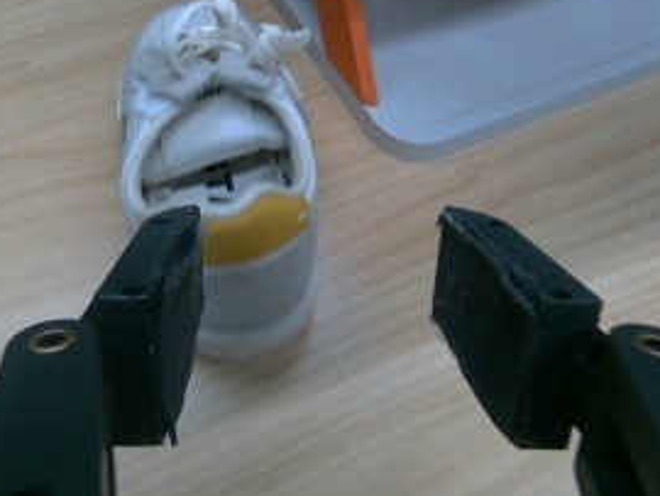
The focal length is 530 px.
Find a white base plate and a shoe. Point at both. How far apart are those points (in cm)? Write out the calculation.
White base plate: pixel (526, 15), depth ≈ 27.6 cm
Shoe: pixel (216, 150), depth ≈ 16.8 cm
Gap across the image ≈ 17.3 cm
Depth gap = 27.6 - 16.8 = 10.8 cm
Distance = √(gap across the image² + depth gap²) = √(17.3² + 10.8²) = 20.4 cm
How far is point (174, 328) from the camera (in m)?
0.081
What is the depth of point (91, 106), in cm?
25.4
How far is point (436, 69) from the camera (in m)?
0.255
